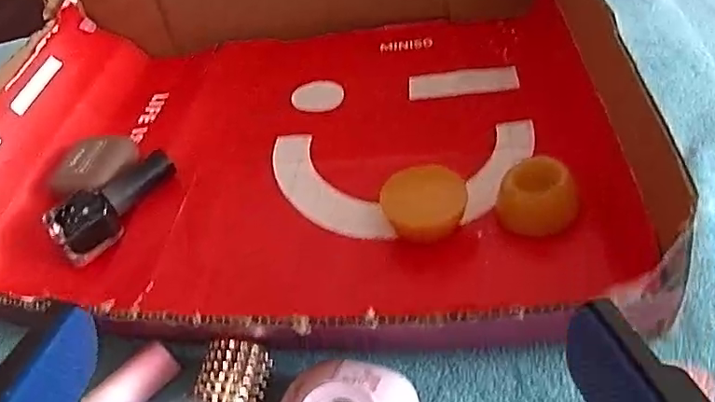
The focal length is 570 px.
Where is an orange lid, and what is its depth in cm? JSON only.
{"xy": [424, 202], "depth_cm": 23.3}
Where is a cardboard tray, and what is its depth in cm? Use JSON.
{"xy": [607, 52], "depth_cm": 22.0}
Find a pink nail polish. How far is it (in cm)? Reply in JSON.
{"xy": [117, 393], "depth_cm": 19.1}
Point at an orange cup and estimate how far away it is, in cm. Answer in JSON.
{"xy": [532, 195], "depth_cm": 22.2}
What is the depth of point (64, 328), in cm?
9.4
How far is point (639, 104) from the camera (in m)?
0.181
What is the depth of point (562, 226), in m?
0.219
